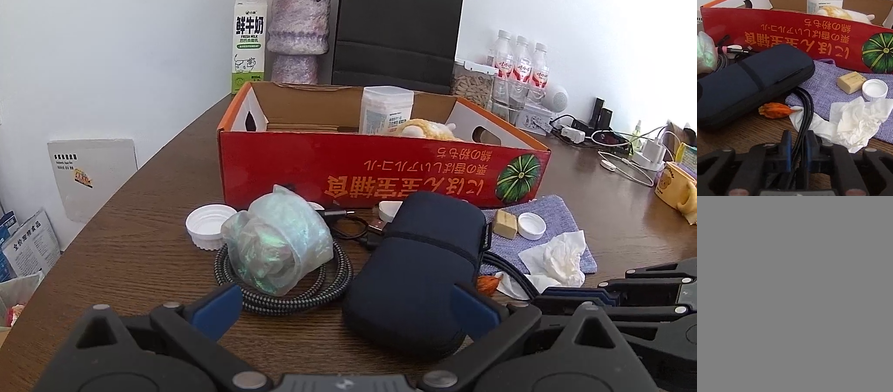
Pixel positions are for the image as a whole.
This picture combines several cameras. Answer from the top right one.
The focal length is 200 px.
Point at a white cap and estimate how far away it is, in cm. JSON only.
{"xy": [874, 90], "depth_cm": 21.8}
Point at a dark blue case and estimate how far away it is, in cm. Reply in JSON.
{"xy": [749, 82], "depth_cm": 19.2}
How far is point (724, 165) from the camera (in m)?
0.073
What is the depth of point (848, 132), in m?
0.163
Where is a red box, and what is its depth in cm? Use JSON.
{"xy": [803, 39], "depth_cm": 26.4}
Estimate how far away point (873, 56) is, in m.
0.246
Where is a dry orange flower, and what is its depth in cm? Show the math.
Position in the image: (775, 110)
Endpoints: (758, 110), (800, 110)
Span in the image = 800 − 758 = 42 px
Physical span ≈ 4.1 cm
Depth = focal length × physical span / span in the image = 200 × 4.1 / 42 = 19.5 cm
